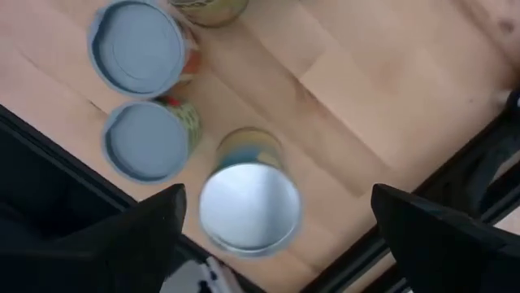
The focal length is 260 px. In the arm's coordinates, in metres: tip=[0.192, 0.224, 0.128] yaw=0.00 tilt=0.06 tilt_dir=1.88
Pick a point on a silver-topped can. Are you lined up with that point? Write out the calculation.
Silver-topped can: pixel (249, 207)
Where the gripper would land: (272, 123)
Gap right in the picture ~ -0.017 m
Gap up in the picture ~ -0.034 m
Picture right, in the arm's axes = (cos(yaw), sin(yaw)) = (cos(0.00), sin(0.00)) = (1.000, 0.000)
Picture up, in the arm's axes = (-sin(yaw), cos(yaw)) = (0.000, 1.000)
Move = gap right * picture right + gap up * picture up = -0.017 * (1.000, 0.000) + (-0.034) * (0.000, 1.000) = (-0.017, -0.034) m
Goal = tip + move = (0.192, 0.224) + (-0.017, -0.034) = (0.175, 0.190) m
Length of the move = sqrt((-0.017)**2 + (-0.034)**2) = 0.038 m
Lined up (within 0.02 m)? 0.038 >= 0.02, so no
